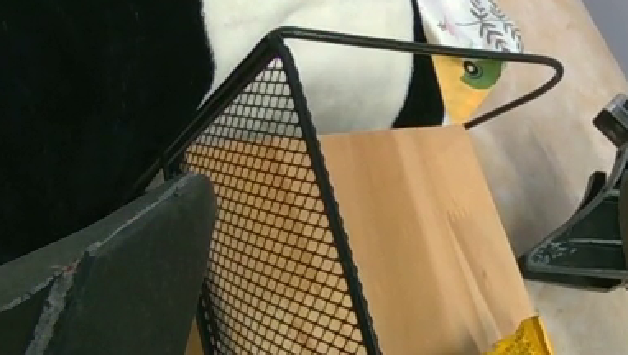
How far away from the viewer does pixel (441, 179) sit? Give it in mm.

I'd say 331 mm.

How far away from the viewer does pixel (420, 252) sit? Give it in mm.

I'd say 308 mm.

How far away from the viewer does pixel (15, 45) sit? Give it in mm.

I'd say 254 mm.

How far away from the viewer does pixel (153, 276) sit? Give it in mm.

I'd say 121 mm.

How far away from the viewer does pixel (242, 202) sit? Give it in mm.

I'd say 273 mm.

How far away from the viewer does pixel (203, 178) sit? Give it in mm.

I'd say 149 mm.

